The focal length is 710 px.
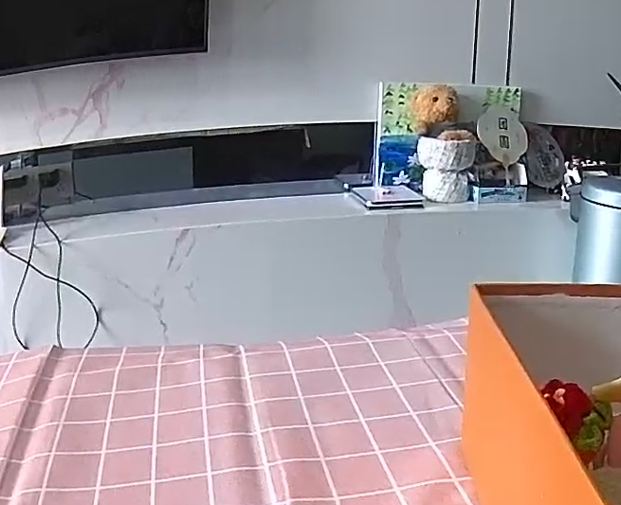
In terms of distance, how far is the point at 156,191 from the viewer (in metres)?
1.705

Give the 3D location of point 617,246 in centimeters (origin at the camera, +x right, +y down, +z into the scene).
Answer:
(66.4, -2.7, 145.8)

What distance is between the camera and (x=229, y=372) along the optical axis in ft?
1.856

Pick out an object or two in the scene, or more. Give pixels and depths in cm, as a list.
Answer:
- pink checked tablecloth (93, 480): 42.1 cm

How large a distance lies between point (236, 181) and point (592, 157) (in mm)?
964

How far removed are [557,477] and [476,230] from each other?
4.592 ft

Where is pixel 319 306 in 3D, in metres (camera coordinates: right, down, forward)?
(0.019, 0.119, 1.578)

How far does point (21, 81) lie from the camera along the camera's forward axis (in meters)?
1.564

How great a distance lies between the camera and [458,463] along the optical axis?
1.369 feet

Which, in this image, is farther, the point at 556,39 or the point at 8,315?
the point at 556,39

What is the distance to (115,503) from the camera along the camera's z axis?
397 mm

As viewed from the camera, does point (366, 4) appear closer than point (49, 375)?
No

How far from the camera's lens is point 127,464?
1.442 ft

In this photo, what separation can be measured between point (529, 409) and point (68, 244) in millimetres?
1306

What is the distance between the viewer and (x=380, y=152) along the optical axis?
5.692ft

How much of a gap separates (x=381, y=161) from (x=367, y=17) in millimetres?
363

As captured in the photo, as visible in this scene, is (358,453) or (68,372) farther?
(68,372)

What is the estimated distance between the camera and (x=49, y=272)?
143.8 cm
